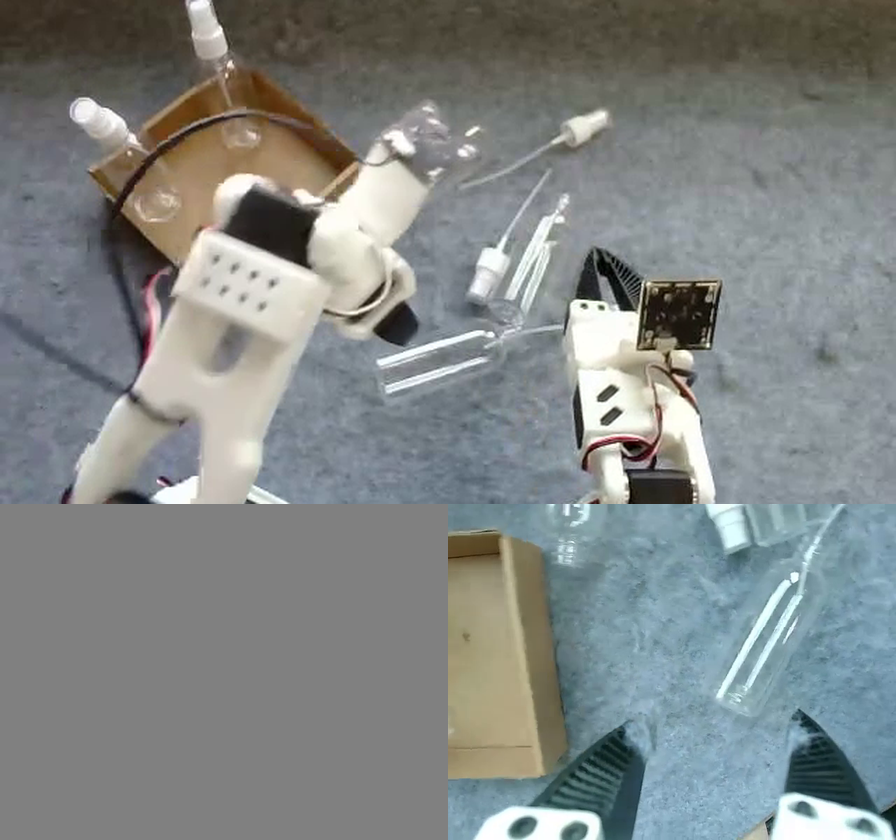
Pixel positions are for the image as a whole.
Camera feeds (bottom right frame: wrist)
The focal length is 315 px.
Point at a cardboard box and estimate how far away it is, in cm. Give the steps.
Pixel: (522, 644)
Endpoints: (507, 536), (507, 777)
Size in the image = 777 - 536 = 241 px
Actual size ~ 15.5 cm
Depth = focal length * actual size / size in the image = 315 * 15.5 / 241 = 20.3 cm
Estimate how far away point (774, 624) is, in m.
0.213
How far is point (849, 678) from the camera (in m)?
0.214
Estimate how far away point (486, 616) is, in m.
0.240
